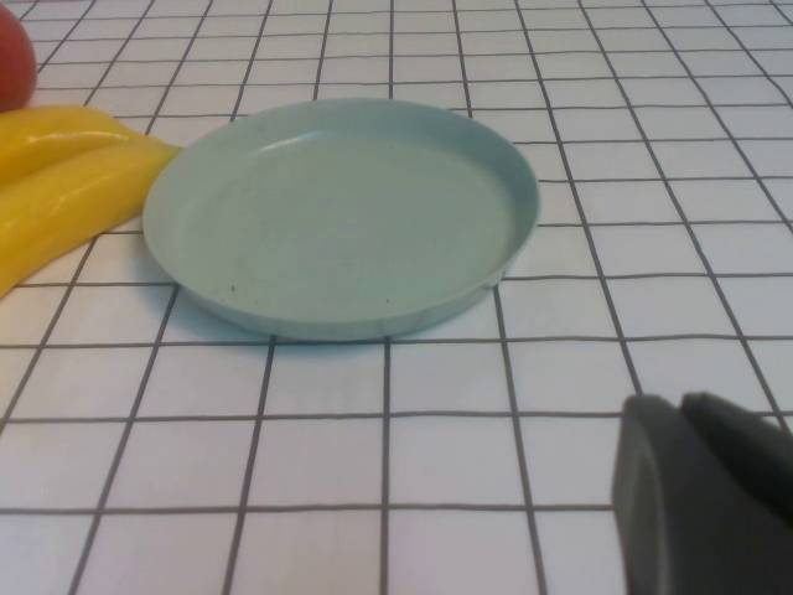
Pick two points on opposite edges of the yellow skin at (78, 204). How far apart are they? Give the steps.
Actual size ~ 3.7 cm
Opposite edges: (54, 165), (96, 233)
Size in pixels = sqrt((96 - 54)**2 + (233 - 165)**2) = 80 px
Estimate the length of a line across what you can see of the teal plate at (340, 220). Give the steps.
Actual size ~ 19.0 cm
Opposite edges: (144, 220), (535, 220)
Size in pixels = 535 - 144 = 391 px
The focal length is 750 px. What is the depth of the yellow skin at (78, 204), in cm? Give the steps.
Depth = focal length * actual size / size in pixels = 750 * 3.7 / 80 = 34.7 cm
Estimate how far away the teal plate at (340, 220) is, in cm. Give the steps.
Depth = focal length * actual size / size in pixels = 750 * 19.0 / 391 = 36.4 cm
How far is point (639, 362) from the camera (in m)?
0.313
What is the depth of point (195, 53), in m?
0.553
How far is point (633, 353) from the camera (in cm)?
31.7
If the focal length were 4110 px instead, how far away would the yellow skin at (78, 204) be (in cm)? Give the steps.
Depth = focal length * actual size / size in pixels = 4110 * 3.7 / 80 = 190.1 cm
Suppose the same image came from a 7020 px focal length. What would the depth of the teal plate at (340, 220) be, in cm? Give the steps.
Depth = focal length * actual size / size in pixels = 7020 * 19.0 / 391 = 341.1 cm
